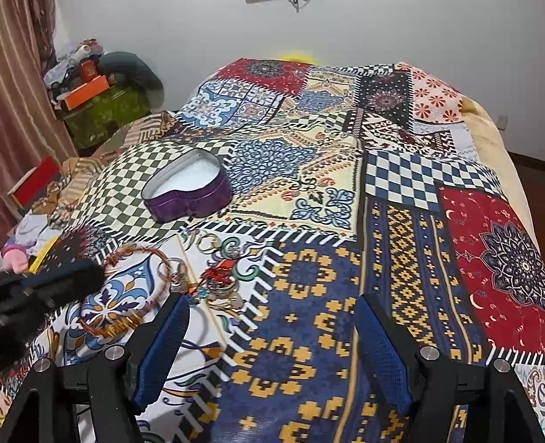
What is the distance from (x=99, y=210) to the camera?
30.6 cm

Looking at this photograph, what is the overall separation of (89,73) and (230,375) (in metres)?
1.690

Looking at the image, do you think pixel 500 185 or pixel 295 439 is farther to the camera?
pixel 500 185

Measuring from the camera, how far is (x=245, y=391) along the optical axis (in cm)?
11.0

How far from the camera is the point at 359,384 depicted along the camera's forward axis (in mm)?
108

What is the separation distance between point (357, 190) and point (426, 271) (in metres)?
0.102

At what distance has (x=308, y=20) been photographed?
109.9 cm

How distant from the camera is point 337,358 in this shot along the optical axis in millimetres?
126

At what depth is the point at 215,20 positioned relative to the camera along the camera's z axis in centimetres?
118.4

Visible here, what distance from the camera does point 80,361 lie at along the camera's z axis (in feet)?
0.407

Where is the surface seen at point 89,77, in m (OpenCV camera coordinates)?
(-1.028, -0.827, 1.130)

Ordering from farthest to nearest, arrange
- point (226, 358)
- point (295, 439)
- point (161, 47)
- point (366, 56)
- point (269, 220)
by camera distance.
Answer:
point (161, 47)
point (366, 56)
point (269, 220)
point (226, 358)
point (295, 439)

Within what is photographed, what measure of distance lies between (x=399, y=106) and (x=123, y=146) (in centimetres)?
103.0

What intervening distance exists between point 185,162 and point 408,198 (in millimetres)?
262

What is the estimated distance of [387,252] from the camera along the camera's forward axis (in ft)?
0.651

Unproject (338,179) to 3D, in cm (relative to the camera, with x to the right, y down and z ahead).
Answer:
(6.5, -4.1, 26.0)

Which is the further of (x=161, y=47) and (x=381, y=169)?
(x=161, y=47)

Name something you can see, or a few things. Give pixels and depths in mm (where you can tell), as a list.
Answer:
- bracelet [132, 286]
- green cabinet [110, 109]: 1315 mm
